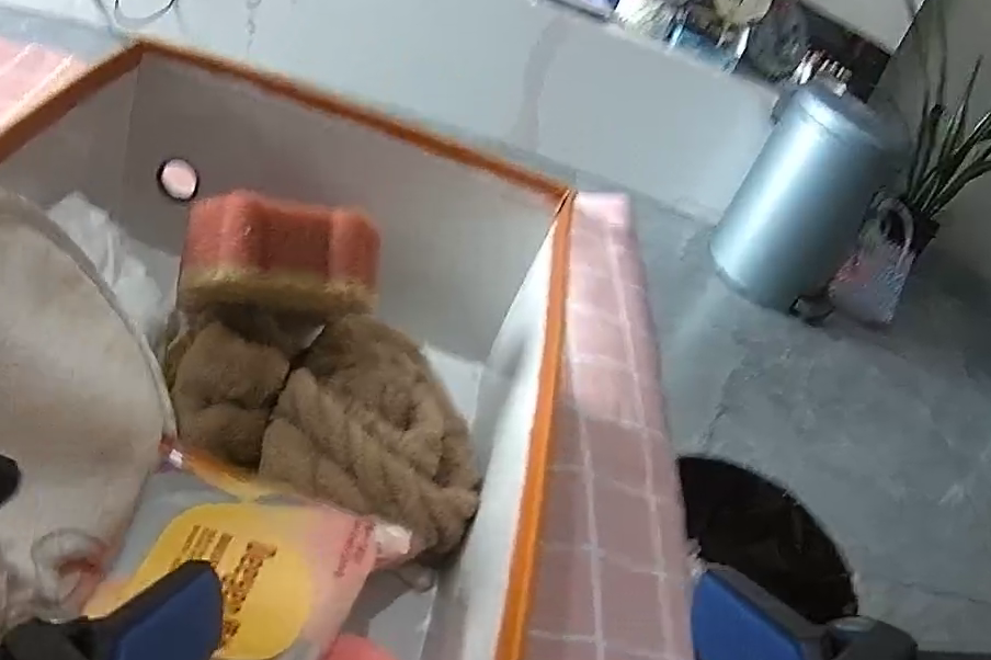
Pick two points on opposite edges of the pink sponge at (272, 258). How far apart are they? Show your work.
Physical span ≈ 7.2 cm
Edges: (183, 248), (379, 272)
Apparent span = √((379 − 183)² + (272 − 248)²) = 197 px
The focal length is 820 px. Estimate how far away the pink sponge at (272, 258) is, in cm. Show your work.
Distance = focal length × physical span ÷ apparent span = 820 × 7.2 ÷ 197 = 30.0 cm
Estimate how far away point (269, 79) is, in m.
0.335
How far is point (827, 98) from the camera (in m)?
1.284
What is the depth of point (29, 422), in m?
0.221
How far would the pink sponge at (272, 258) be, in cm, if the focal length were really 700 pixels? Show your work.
Distance = focal length × physical span ÷ apparent span = 700 × 7.2 ÷ 197 = 25.6 cm
